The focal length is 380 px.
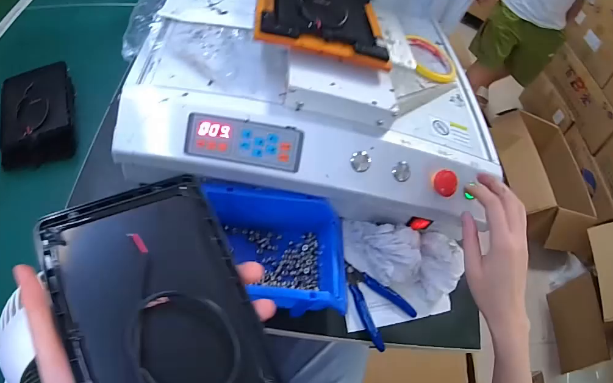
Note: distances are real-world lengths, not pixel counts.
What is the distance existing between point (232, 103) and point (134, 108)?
0.10 metres

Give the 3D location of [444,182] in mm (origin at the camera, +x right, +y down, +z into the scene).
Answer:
(156, -13, 396)

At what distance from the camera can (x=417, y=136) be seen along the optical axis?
421 millimetres

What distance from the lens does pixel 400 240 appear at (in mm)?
446

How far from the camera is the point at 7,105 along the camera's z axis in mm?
443

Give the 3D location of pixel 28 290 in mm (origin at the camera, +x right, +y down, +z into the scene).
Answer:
(-157, 56, 166)

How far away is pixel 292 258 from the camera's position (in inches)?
17.94

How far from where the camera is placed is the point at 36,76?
0.49 metres

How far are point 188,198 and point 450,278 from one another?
1.233ft

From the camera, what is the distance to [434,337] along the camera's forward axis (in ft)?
1.57

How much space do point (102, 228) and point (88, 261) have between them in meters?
0.02

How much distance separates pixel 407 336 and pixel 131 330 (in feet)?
1.30

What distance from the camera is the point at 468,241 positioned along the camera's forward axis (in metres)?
0.37

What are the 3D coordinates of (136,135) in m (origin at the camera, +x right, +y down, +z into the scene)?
(-0.169, -0.060, 0.348)

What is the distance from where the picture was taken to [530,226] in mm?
1581

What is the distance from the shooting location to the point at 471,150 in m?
0.44
